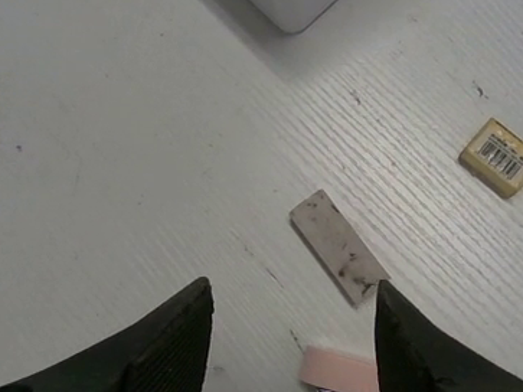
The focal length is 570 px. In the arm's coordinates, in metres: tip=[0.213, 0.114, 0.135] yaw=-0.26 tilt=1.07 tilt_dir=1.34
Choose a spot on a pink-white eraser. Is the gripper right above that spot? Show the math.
Pink-white eraser: at (338, 371)
Going straight down, the gripper lands at: (317, 310)
Gap right in the image ≈ 0.010 m
Gap up in the image ≈ -0.026 m
Image right, in the arm's axes = (cos(yaw), sin(yaw)) = (cos(-0.26), sin(-0.26)) = (0.966, -0.257)
Image up, in the arm's axes = (-sin(yaw), cos(yaw)) = (0.257, 0.966)
Move = gap right × image right + gap up × image up = 0.010 × (0.966, -0.257) + (-0.026) × (0.257, 0.966) = (0.003, -0.028) m
Target = tip + move = (0.213, 0.114) + (0.003, -0.028) = (0.216, 0.086) m
Length of the move = √(0.003² + (-0.028)²) = 0.028 m
Lined up (within 0.02 m)? 0.028 ≥ 0.02, so no
